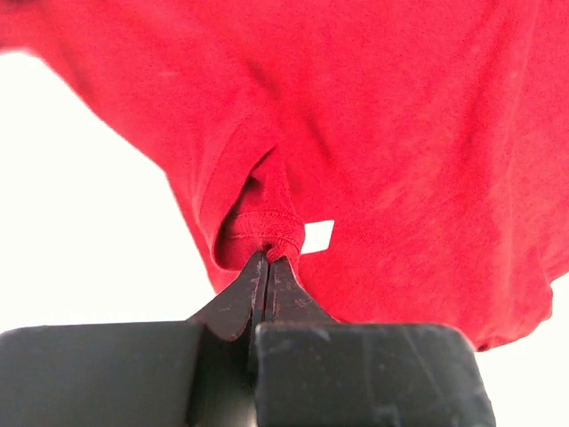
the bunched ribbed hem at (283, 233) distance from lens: 151 millimeters
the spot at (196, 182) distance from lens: 194 millimeters
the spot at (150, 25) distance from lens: 176 millimeters
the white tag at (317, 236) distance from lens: 229 millimeters
